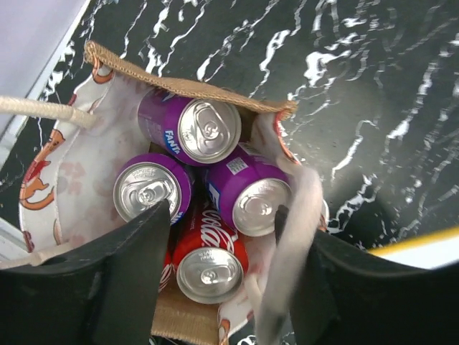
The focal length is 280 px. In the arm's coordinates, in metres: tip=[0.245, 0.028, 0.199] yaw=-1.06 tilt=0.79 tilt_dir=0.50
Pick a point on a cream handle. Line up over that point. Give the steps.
Cream handle: at (294, 244)
Spot straight below the gripper: (221, 190)
Offset right in the image ~ 0.026 m
Offset up in the image ~ -0.001 m
Image right, in the arm's axes = (cos(yaw), sin(yaw)) = (cos(-1.06), sin(-1.06)) = (0.489, -0.872)
Image up, in the arm's axes = (-sin(yaw), cos(yaw)) = (0.872, 0.489)
Move = offset right * image right + offset up * image up = 0.026 * (0.489, -0.872) + (-0.001) * (0.872, 0.489) = (0.012, -0.023) m
Target = tip + move = (0.245, 0.028) + (0.012, -0.023) = (0.257, 0.005) m
Length of the move = sqrt(0.012**2 + (-0.023)**2) = 0.026 m
Lined up before the move (within 0.02 m)? 0.026 >= 0.02, so no
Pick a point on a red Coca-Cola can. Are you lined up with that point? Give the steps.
Red Coca-Cola can: at (209, 266)
Spot straight below the gripper: (221, 190)
Offset right in the image ~ -0.009 m
Offset up in the image ~ -0.059 m
Image right, in the arm's axes = (cos(yaw), sin(yaw)) = (cos(-1.06), sin(-1.06)) = (0.489, -0.872)
Image up, in the arm's axes = (-sin(yaw), cos(yaw)) = (0.872, 0.489)
Move = offset right * image right + offset up * image up = -0.009 * (0.489, -0.872) + (-0.059) * (0.872, 0.489) = (-0.056, -0.021) m
Target = tip + move = (0.245, 0.028) + (-0.056, -0.021) = (0.189, 0.007) m
Length of the move = sqrt((-0.056)**2 + (-0.021)**2) = 0.060 m
Lined up (within 0.02 m)? 0.060 >= 0.02, so no
